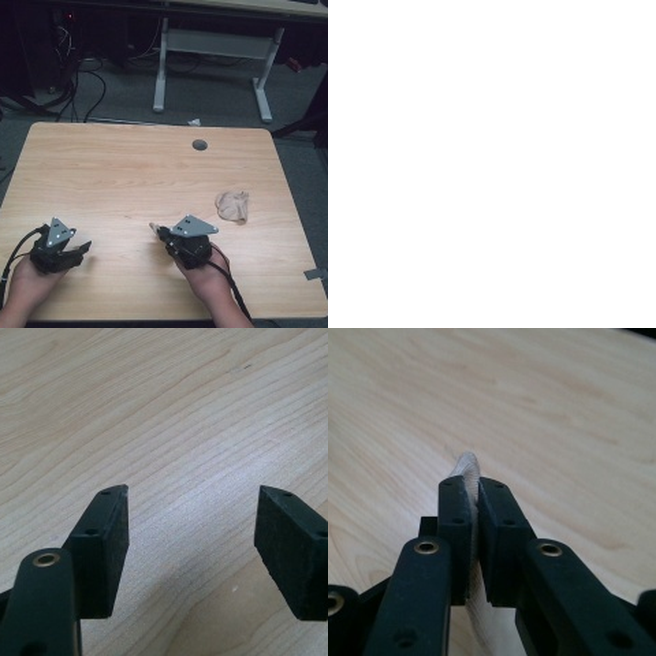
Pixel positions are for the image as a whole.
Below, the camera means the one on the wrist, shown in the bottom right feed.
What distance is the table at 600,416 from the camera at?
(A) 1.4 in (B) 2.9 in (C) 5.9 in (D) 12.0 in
D

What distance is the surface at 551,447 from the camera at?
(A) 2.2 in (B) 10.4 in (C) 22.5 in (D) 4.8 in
B

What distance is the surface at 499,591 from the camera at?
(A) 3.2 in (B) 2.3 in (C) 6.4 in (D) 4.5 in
A

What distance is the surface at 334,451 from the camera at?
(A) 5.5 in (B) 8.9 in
B

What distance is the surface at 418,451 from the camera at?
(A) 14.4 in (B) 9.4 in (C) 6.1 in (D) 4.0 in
B

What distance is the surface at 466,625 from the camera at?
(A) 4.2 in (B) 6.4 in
B

